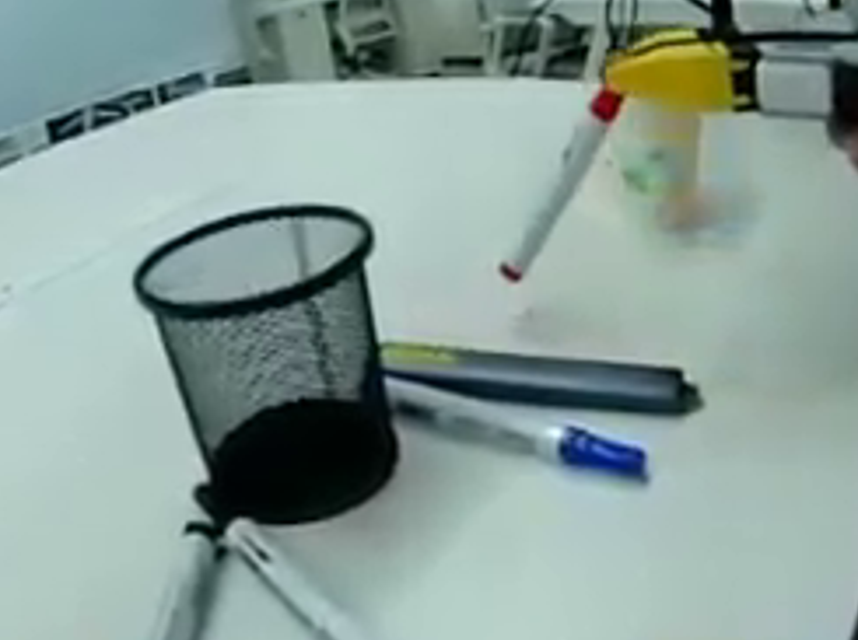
> The pen holder at (257, 299), length end to end? I need it in mm.
128 mm
> the pen holder at (257, 299) how wide
I need it in mm.
72 mm
> Which is further off, the blue-capped marker at (450, 414) or the pen holder at (257, 299)?
the blue-capped marker
